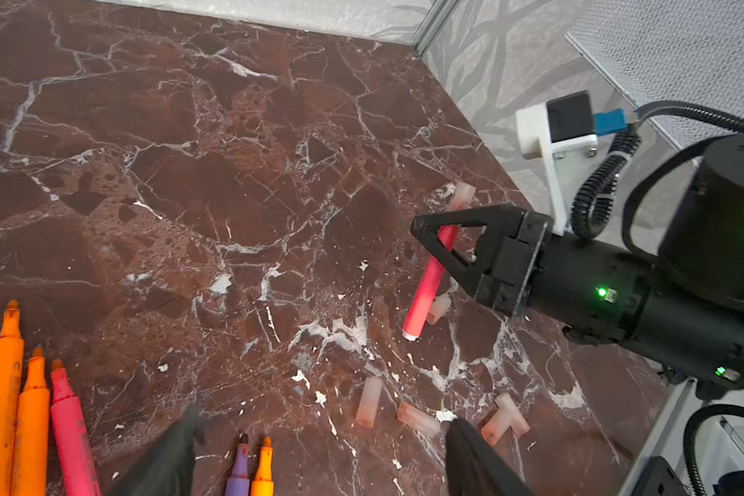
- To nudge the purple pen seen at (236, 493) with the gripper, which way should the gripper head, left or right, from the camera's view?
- Left.
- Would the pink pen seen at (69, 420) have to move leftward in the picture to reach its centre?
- No.
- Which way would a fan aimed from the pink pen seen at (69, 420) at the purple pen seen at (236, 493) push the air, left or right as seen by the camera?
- Right.
